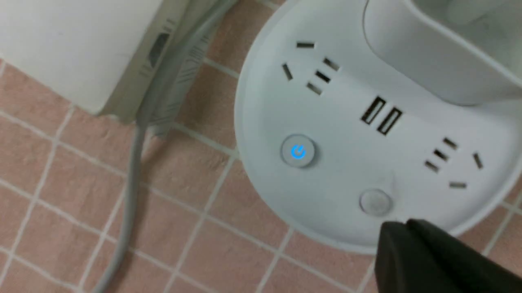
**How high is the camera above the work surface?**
19.8 centimeters

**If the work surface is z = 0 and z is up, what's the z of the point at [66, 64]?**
3.7 centimeters

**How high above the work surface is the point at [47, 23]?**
3.8 centimeters

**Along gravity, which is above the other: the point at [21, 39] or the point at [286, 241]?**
the point at [21, 39]

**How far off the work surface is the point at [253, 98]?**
2.8 centimeters

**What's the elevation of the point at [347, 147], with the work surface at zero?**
3.0 centimeters

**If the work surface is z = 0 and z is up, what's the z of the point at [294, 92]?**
3.0 centimeters

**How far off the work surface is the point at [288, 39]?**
3.0 centimeters

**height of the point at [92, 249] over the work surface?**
0.0 centimeters

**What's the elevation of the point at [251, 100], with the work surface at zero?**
2.8 centimeters

